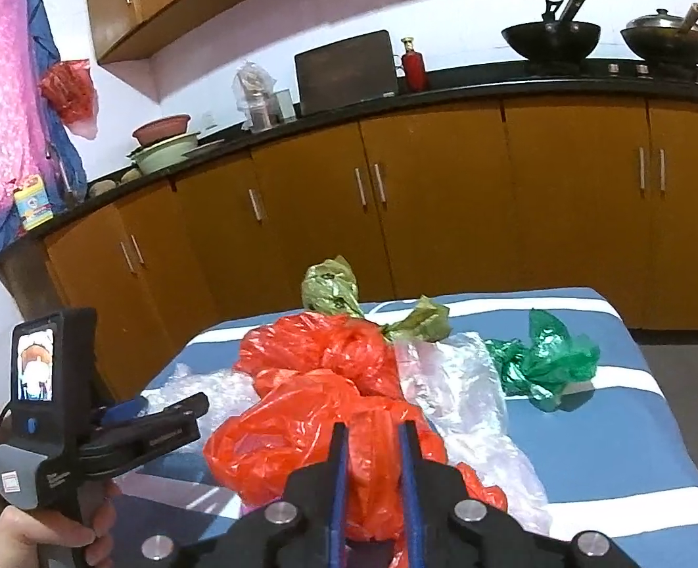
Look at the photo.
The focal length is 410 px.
Estimate the camera's range to point column 514, row 234.
[a] 1.3 feet
[b] 2.0 feet
[c] 3.3 feet

c

Where along the depth axis is point column 217, row 116, counting from the camera?
[a] 19.4 feet
[b] 34.8 feet
[c] 6.0 feet
[d] 10.8 feet

c

Estimate the camera's range to point column 501, row 63.
[a] 1.9 feet
[b] 4.1 feet

b

